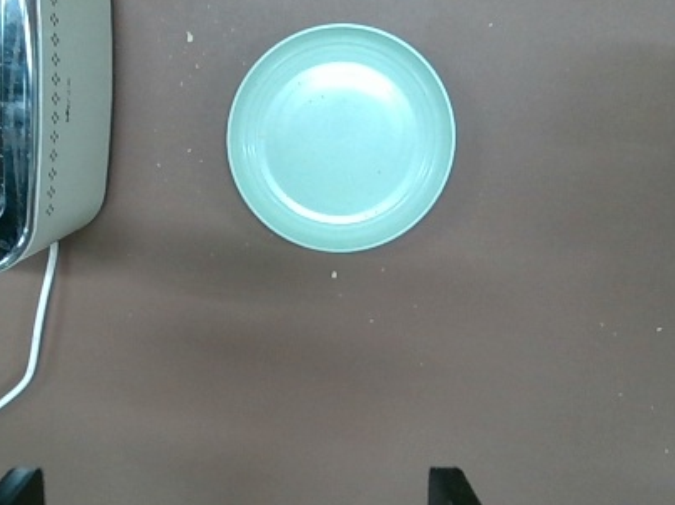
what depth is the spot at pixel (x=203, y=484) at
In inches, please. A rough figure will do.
26 inches
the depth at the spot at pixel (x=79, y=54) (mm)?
470 millimetres
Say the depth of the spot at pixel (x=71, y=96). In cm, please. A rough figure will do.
46 centimetres
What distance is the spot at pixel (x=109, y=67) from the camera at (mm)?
549 millimetres
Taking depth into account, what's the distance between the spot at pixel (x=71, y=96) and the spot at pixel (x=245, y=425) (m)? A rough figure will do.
0.37 metres
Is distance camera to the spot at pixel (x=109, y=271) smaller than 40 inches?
Yes
